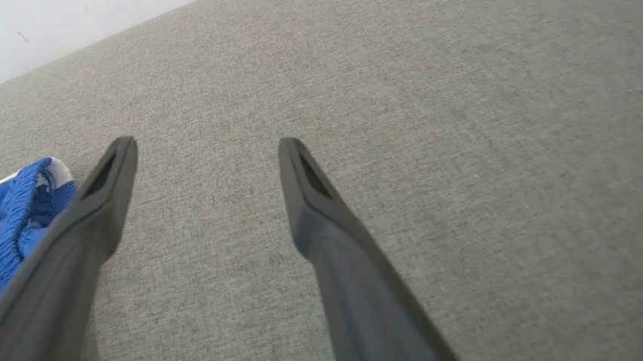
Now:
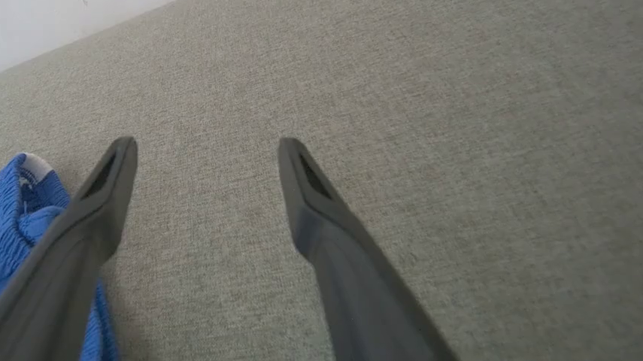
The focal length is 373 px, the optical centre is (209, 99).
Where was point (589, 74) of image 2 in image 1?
[426, 95]
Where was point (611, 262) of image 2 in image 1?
[427, 249]
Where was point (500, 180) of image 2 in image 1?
[350, 188]
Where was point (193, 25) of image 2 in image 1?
[120, 62]
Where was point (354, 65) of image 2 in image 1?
[248, 95]
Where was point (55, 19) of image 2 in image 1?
out of view
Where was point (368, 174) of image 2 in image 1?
[250, 190]
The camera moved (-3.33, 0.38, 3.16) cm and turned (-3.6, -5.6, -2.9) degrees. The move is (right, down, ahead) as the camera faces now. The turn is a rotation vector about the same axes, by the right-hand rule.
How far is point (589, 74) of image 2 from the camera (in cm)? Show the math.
In image 1: (426, 95)
Lens distortion: too large to triangulate
Depth ≈ 16.7 cm
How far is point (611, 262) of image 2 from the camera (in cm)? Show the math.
In image 1: (427, 249)
Lens distortion: too large to triangulate
Depth ≈ 12.2 cm
